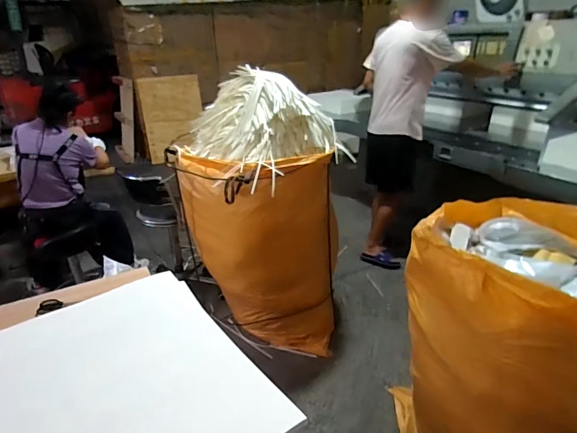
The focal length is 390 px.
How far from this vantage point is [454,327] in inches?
40.82

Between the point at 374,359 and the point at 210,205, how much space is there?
115.0 cm

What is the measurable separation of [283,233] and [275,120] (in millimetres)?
489

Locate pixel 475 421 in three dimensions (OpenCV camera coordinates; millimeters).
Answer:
(487, 536, 1021)

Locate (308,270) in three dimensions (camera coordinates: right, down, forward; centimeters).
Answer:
(9.4, 26.1, 184.9)

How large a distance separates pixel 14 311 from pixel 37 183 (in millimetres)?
1041

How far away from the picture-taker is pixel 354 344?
2.029 m

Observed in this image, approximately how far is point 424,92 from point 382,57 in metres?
0.333

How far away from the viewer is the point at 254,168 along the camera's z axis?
1.566 meters

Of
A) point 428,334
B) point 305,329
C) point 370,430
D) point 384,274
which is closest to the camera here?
point 428,334

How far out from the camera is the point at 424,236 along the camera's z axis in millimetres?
1071

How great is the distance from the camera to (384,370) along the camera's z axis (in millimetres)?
1945

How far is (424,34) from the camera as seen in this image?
217.2 cm

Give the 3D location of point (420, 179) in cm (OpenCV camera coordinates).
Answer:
(85.6, -24.0, 260.6)

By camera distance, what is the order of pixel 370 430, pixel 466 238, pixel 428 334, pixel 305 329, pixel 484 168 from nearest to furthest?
pixel 428 334 < pixel 466 238 < pixel 370 430 < pixel 305 329 < pixel 484 168

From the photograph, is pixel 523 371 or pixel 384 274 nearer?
pixel 523 371

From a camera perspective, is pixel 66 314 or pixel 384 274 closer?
pixel 66 314

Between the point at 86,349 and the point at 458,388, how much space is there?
0.939 metres

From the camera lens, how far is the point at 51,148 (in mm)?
1950

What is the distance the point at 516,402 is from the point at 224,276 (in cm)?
130.0

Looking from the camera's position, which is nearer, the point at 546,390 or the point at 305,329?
the point at 546,390

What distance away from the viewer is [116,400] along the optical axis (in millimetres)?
660

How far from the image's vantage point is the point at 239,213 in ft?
5.433
